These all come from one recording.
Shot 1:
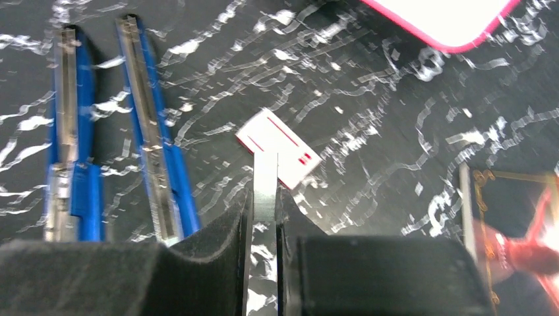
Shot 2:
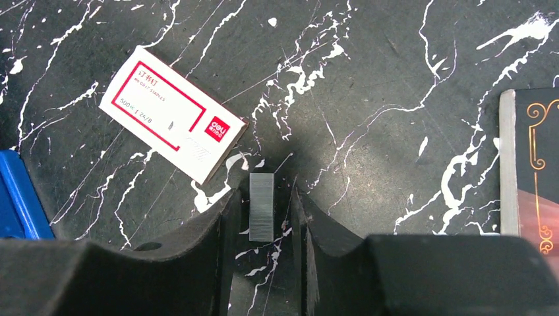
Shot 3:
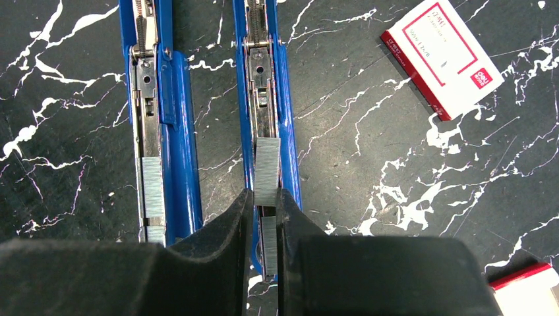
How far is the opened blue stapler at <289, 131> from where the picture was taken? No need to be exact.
17 cm.
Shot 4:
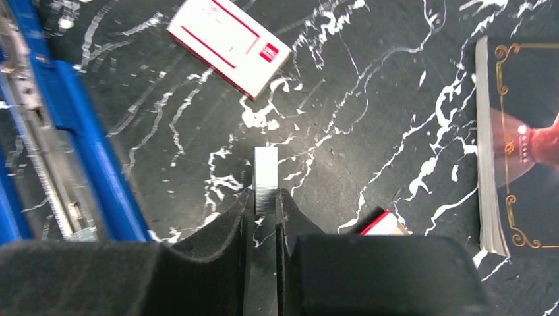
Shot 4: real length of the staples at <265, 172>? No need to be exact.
4 cm.
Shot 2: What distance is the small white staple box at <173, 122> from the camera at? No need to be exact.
14 cm.
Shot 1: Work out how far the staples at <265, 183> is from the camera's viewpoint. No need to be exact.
15 cm.
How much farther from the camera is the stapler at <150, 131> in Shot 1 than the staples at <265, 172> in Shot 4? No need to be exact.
9 cm.
